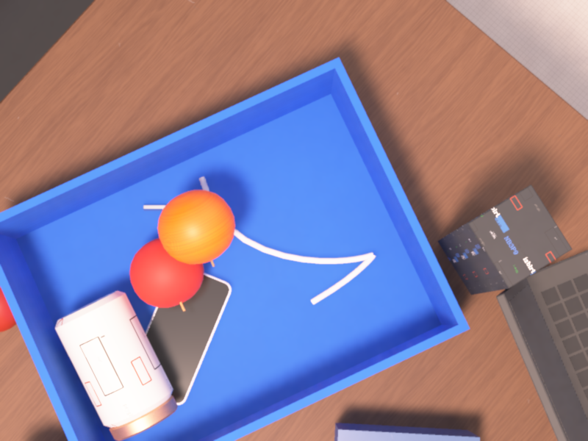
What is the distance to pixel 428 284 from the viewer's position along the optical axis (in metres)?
1.099

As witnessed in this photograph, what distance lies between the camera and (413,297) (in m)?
1.142

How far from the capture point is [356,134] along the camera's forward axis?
3.666 ft

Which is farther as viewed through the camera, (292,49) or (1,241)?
(292,49)

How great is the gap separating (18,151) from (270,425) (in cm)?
41.1

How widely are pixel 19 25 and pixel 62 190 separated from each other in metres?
0.272

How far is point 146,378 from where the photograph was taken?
3.462 feet

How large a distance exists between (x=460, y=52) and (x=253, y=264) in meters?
0.333

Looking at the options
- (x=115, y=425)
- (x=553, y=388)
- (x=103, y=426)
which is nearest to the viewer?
(x=553, y=388)

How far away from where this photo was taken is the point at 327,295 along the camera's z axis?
1.138 metres

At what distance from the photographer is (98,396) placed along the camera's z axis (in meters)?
1.054

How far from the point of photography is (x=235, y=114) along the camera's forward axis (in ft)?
3.431

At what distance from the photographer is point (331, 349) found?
1137 mm

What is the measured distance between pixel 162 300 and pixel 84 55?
30.3 cm

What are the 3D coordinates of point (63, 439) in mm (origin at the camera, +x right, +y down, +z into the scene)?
(-249, 237, 1129)

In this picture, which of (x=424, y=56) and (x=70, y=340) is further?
(x=424, y=56)

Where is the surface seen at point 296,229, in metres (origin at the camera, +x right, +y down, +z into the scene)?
(0.003, 0.010, 1.150)
